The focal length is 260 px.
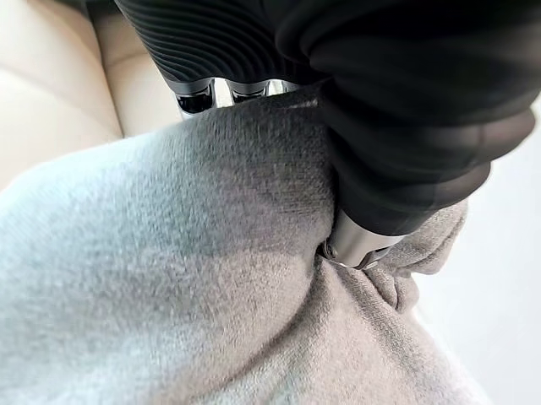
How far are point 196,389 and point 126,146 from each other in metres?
0.081

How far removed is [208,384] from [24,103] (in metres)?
0.448

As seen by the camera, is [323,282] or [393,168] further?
[323,282]

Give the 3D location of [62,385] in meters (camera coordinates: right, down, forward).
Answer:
(-0.073, 0.057, 0.089)

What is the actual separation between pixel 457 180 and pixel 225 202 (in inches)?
2.23

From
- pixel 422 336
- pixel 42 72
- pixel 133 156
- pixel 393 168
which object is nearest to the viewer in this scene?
pixel 393 168

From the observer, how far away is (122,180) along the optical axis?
0.081 m

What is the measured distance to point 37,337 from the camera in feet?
0.290

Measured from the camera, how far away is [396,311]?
0.114 meters

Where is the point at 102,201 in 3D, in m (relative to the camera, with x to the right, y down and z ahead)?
(-0.052, -0.005, 0.079)

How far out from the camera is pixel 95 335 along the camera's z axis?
87 millimetres

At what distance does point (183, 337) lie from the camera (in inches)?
3.30

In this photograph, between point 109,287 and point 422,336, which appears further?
point 422,336

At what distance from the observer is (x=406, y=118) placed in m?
0.051

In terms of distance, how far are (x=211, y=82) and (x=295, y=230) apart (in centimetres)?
8.6

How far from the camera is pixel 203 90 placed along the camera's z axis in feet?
0.371

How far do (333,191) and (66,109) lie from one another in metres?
0.500

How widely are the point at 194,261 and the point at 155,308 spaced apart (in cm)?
2.2

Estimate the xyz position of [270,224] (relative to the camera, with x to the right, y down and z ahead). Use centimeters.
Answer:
(-0.2, 0.2, 7.2)

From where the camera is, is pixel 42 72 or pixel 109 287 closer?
pixel 109 287

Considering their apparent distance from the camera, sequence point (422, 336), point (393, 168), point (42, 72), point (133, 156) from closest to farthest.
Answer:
point (393, 168) < point (133, 156) < point (422, 336) < point (42, 72)

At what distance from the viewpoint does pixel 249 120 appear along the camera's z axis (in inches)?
3.07

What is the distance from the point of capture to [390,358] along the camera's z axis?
102mm
